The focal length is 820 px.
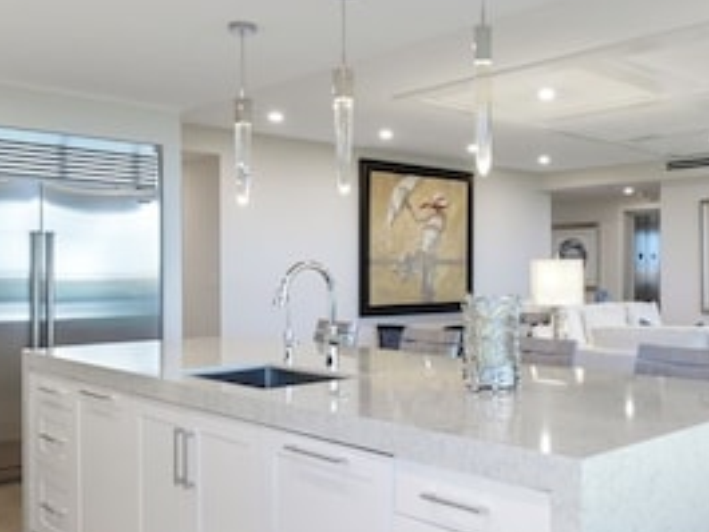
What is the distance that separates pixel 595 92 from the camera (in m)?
5.71

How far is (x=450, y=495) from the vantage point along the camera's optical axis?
5.96 ft

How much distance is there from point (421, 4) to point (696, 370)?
1.89 m

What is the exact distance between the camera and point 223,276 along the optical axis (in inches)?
290

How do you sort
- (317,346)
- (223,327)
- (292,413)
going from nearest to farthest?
(292,413) < (317,346) < (223,327)

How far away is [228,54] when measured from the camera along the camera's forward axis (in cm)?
448

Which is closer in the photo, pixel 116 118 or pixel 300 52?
pixel 300 52

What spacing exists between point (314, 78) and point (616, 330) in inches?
98.6

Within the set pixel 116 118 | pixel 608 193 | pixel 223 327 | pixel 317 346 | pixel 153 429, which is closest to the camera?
pixel 153 429

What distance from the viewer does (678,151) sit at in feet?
26.6

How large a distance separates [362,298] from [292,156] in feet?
4.97

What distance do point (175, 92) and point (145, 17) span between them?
157 cm

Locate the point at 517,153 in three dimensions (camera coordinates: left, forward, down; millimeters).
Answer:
(-1705, 8315, -1155)

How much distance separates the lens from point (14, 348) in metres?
5.49

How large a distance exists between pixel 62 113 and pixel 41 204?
0.60 metres

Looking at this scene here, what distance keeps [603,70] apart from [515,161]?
3.86m

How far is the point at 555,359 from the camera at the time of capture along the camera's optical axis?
374 centimetres

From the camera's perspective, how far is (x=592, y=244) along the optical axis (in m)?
13.0

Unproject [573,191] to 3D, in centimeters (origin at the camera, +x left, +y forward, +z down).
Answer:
(-290, 1045, -98)

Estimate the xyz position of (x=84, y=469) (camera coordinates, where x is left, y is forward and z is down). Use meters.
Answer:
(1.06, 3.57, 0.83)

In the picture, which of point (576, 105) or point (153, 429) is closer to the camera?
point (153, 429)

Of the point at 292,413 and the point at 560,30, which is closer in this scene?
the point at 292,413

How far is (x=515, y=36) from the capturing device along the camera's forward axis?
4.24m
